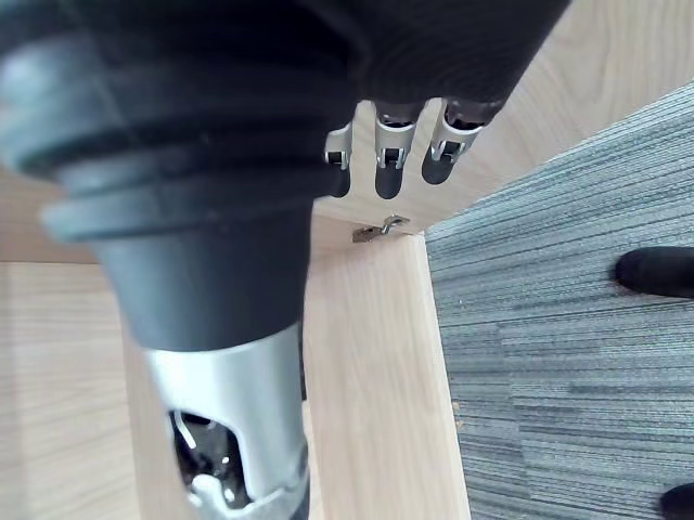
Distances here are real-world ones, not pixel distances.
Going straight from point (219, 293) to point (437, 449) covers 0.667 m.
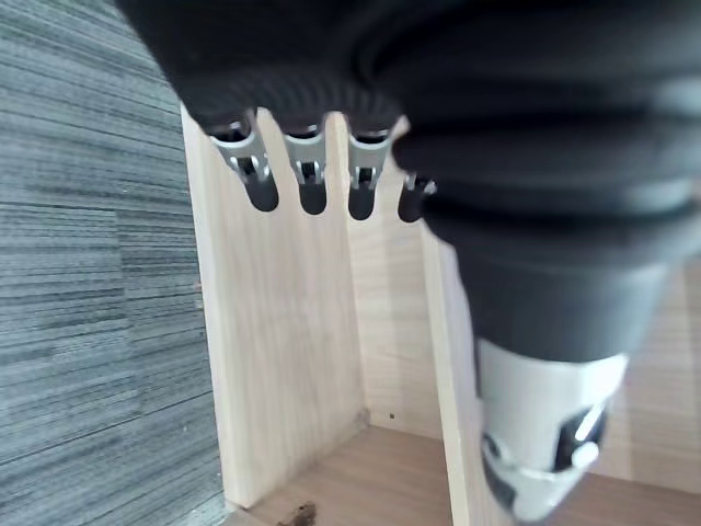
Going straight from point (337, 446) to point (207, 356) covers 0.331 m.
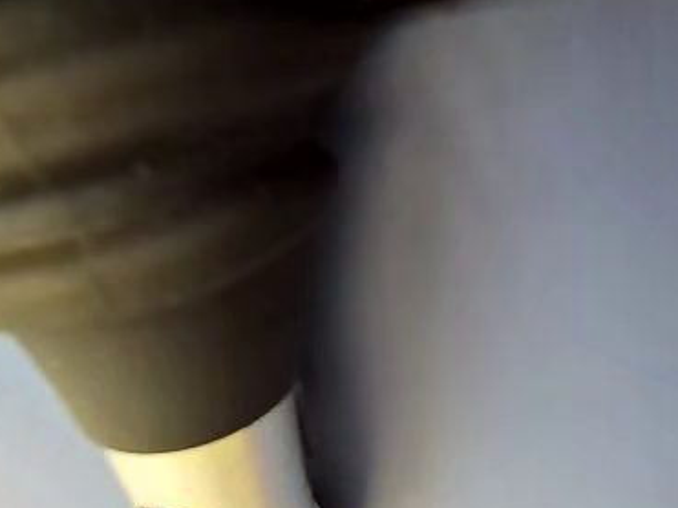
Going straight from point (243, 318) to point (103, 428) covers 0.034 m.
